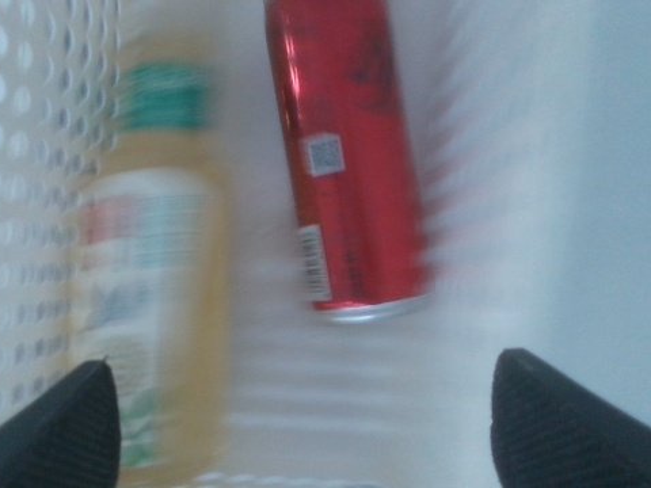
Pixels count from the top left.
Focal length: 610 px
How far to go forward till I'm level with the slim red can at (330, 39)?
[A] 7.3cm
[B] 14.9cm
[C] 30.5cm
B
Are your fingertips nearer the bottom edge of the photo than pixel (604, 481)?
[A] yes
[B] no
B
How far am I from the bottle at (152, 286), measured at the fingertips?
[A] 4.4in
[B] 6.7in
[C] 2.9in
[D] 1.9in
A
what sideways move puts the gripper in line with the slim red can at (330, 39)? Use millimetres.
right by 14mm
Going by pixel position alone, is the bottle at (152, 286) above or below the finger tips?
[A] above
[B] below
A
